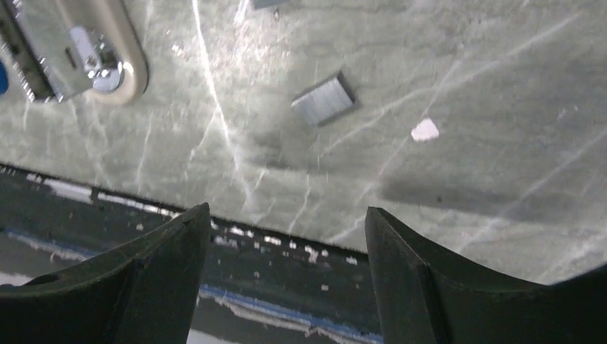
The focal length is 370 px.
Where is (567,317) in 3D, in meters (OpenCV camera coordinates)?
(0.030, 0.017, 0.042)

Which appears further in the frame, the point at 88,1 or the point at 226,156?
the point at 226,156

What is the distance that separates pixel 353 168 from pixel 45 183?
0.20 metres

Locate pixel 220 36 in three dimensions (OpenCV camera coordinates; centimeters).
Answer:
(-3.2, -5.2, 14.0)

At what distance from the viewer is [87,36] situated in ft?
0.47

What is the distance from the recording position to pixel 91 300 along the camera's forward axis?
0.07m

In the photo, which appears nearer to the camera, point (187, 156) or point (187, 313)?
point (187, 313)

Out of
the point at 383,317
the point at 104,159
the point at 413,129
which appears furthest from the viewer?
the point at 104,159

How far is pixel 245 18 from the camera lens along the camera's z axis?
0.13 m

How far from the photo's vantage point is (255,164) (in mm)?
171

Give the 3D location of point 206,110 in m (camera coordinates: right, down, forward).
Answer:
(-0.043, -0.027, 0.161)

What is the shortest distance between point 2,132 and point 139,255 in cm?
18.7

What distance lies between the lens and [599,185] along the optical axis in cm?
13.1

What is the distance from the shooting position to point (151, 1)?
0.456ft

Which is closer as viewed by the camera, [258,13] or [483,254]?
[258,13]

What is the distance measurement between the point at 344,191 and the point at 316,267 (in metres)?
0.06

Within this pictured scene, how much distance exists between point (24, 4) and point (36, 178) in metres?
0.14

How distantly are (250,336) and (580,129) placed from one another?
22.5cm

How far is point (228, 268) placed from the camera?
222mm

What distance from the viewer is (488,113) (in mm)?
128

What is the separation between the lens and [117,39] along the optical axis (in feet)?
0.48

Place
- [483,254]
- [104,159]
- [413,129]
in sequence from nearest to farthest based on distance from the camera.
1. [413,129]
2. [483,254]
3. [104,159]

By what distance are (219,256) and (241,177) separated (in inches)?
2.56
